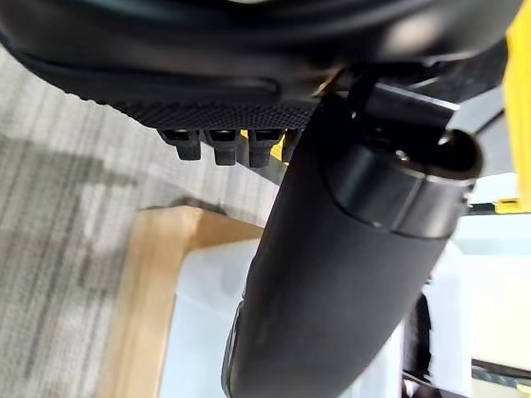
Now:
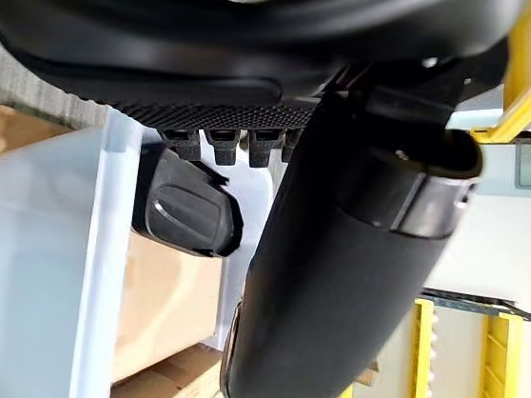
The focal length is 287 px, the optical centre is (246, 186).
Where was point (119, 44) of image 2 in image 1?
on the gripper
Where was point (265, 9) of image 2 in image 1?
on the gripper
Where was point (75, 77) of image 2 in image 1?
on the gripper
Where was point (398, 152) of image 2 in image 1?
on the gripper
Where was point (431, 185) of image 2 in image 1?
on the gripper
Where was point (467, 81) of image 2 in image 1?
on the gripper
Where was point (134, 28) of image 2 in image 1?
on the gripper
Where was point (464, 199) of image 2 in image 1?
on the gripper
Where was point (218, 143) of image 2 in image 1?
on the gripper
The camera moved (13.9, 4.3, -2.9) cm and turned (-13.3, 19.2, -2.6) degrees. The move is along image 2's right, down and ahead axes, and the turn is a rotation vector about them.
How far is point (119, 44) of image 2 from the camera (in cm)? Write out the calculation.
Match in image 1: it moves with the camera, so can't triangulate
Depth ≈ 5.4 cm
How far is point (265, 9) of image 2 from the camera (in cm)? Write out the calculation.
Match in image 1: it moves with the camera, so can't triangulate
Depth ≈ 4.8 cm
